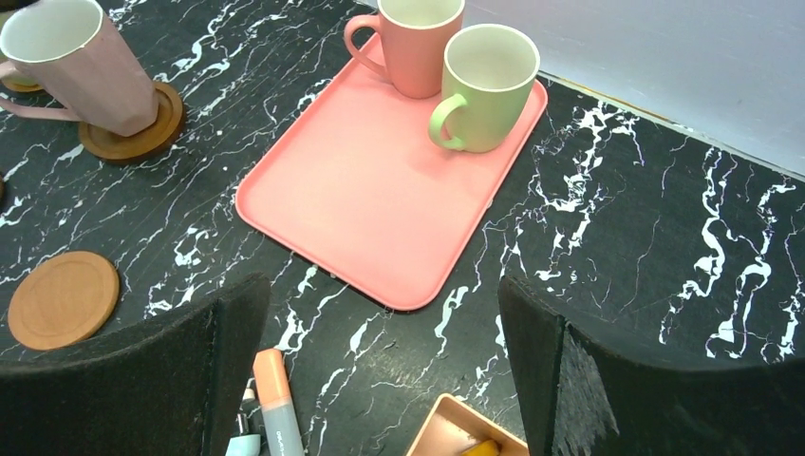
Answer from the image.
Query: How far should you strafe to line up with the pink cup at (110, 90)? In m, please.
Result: It's 0.258 m left.
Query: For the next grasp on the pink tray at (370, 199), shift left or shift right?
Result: Looks like left.
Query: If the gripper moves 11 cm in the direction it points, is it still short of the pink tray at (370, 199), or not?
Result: yep
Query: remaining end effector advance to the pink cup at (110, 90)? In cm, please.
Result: Around 26.1 cm forward.
